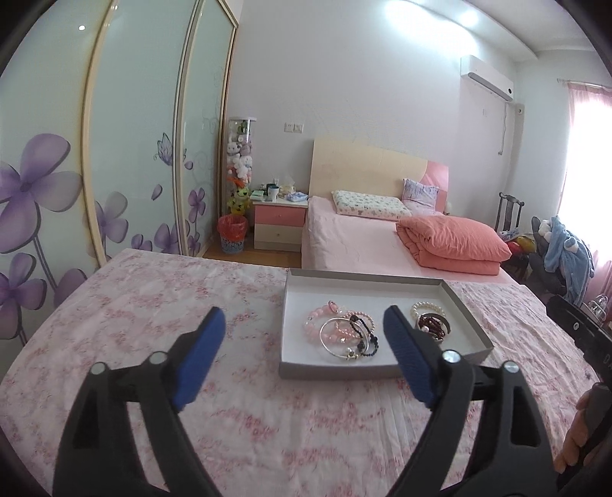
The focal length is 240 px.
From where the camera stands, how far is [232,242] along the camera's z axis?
76.03 inches

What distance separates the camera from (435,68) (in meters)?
1.636

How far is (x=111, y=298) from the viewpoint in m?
0.302

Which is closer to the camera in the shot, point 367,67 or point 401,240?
point 401,240

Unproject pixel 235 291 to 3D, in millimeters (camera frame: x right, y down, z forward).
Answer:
(-119, 72, 386)

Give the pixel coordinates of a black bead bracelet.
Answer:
[363, 346]

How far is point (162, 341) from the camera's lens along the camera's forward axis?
26.1 centimetres

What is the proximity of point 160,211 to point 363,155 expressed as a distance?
5.806 feet

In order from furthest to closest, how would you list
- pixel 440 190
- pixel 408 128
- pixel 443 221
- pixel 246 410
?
pixel 440 190
pixel 408 128
pixel 443 221
pixel 246 410

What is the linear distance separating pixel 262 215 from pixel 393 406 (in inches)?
73.83

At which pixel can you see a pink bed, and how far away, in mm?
(363, 241), 1424 mm

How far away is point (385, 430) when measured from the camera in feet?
0.612

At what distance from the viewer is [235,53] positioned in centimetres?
159.4

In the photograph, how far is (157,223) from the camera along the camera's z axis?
1162 millimetres

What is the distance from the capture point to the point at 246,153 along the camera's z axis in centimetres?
189.7

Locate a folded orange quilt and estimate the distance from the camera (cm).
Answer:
(451,241), 111.2 cm

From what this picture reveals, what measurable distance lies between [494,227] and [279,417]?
130.52 inches

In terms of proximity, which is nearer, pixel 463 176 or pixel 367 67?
pixel 367 67

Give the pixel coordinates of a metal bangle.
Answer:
(447, 324)

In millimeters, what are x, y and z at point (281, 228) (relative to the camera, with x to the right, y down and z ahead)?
(-205, -185, 2014)

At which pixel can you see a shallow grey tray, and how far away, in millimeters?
[471,317], 324 millimeters

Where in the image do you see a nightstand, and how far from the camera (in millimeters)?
(279, 222), 1992 millimeters

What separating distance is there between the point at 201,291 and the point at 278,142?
1.970 m
